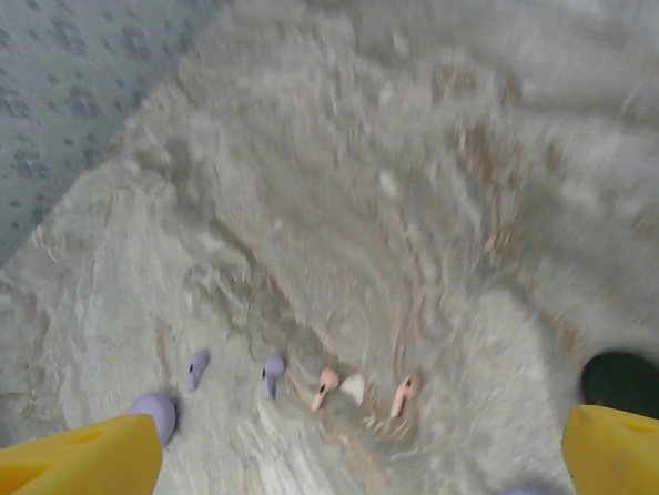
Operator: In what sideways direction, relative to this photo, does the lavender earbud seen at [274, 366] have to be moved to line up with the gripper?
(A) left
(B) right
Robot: B
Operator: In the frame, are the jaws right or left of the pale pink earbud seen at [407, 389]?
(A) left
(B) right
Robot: A
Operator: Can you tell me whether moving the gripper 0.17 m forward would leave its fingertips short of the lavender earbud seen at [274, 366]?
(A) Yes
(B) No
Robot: A
